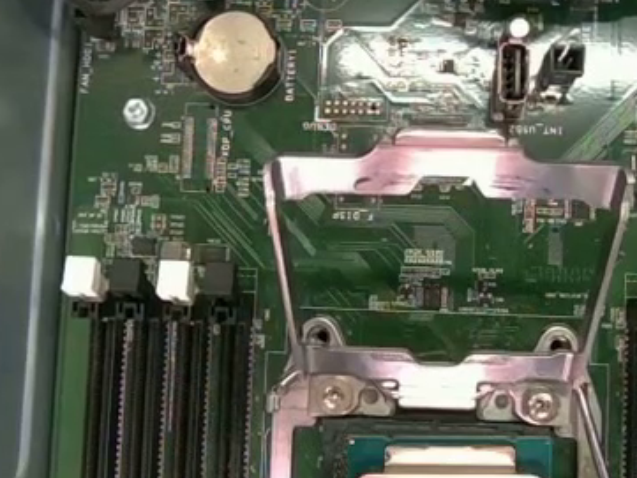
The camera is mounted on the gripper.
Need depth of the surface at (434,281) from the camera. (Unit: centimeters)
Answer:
16.2 centimeters, roughly.
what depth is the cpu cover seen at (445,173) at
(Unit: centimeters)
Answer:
I'd say 16.0 centimeters.
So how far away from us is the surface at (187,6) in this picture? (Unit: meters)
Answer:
0.176 meters.
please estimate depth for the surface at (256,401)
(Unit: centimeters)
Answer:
Somewhere near 16.5 centimeters.
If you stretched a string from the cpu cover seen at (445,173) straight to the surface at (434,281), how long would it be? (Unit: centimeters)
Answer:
Around 2.5 centimeters.
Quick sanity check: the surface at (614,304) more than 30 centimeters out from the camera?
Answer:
no
